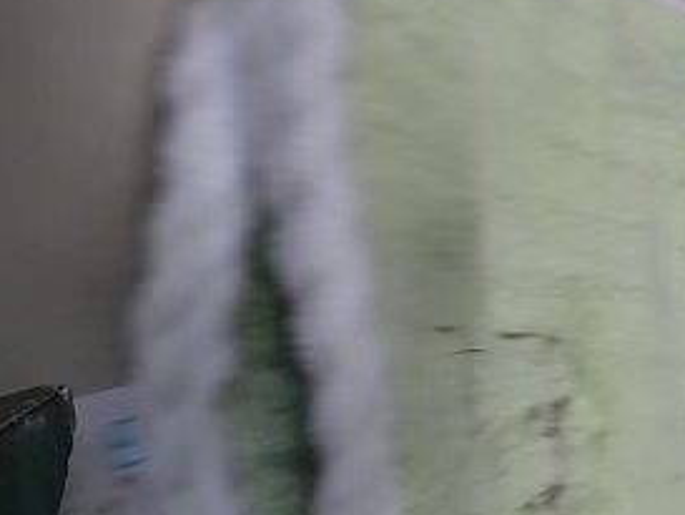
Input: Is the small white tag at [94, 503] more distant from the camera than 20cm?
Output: no
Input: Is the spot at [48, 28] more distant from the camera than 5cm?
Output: yes
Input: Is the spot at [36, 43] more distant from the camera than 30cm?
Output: no
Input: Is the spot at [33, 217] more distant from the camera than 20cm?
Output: no
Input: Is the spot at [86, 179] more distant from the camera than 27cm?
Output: no
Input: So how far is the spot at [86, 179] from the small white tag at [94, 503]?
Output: 3.5cm
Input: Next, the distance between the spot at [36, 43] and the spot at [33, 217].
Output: 1.8cm
